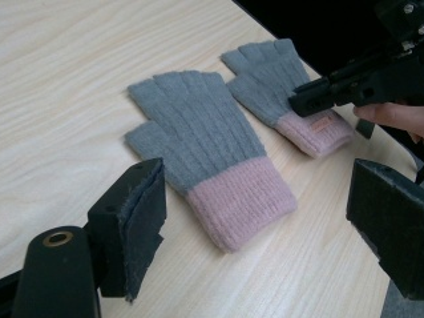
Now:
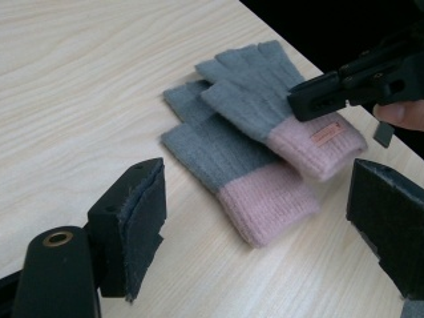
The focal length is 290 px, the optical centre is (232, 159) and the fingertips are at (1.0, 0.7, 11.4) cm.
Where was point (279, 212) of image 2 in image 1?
[253, 213]
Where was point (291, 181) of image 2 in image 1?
[267, 179]
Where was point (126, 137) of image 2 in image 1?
[86, 138]
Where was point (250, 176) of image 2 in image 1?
[222, 175]
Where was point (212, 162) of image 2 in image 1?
[180, 163]
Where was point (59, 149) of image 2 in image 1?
[7, 155]
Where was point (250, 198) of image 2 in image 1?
[221, 200]
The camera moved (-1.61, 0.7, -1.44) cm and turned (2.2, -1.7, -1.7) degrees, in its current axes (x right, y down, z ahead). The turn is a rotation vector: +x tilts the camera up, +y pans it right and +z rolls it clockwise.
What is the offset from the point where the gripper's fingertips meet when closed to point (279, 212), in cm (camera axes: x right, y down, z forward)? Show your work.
Same point in image 1: (253, 213)
Lens distortion: small
Corrected for the turn = (253, 213) rotated by (-2.2, 1.7, 1.7) degrees = (260, 225)
Shift in x = 260 − 279 = -19 px
Pixels from centre = 260 − 232 = 28 px
Depth = (focal length × move right − pixels from centre × move ahead) ÷ shift = (290 × (-1.61) − 28 × (-1.44)) ÷ (-19) = (-466.9 − (-40.32)) ÷ (-19) = -426.58 ÷ (-19) = 22.5 cm
Right of the camera = (x − centre x) × depth ÷ focal length = (279 − 232) × 22.5 ÷ 290 = 3.6 cm
Down from the camera = (y − centre y) × depth ÷ focal length = (212 − 159) × 22.5 ÷ 290 = 4.1 cm
From the fingertips = (right, down, depth) − fingertips = (3.6, 4.1, 22.5) − (1.0, 0.7, 11.4) = (2.6, 3.4, 11.1) cm
Between the fingers? no
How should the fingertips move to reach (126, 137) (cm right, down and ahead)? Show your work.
Same point in image 1: (86, 138)
Lens distortion: small
Corrected for the turn = (86, 138) rotated by (-2.2, 1.7, 1.7) degrees = (97, 145)
Shift in x = 97 − 126 = -29 px
Pixels from centre = 97 − 232 = -135 px
Depth = (focal length × move right − pixels from centre × move ahead) ÷ shift = (290 × (-1.61) − (-135) × (-1.44)) ÷ (-29) = (-466.9 − 194.4) ÷ (-29) = -661.3 ÷ (-29) = 22.8 cm
Right of the camera = (x − centre x) × depth ÷ focal length = (126 − 232) × 22.8 ÷ 290 = -8.3 cm
Down from the camera = (y − centre y) × depth ÷ focal length = (137 − 159) × 22.8 ÷ 290 = -1.7 cm
From the fingertips = (right, down, depth) − fingertips = (-8.3, -1.7, 22.8) − (1.0, 0.7, 11.4) = (-9.3, -2.4, 11.4) cm
Between the fingers? no
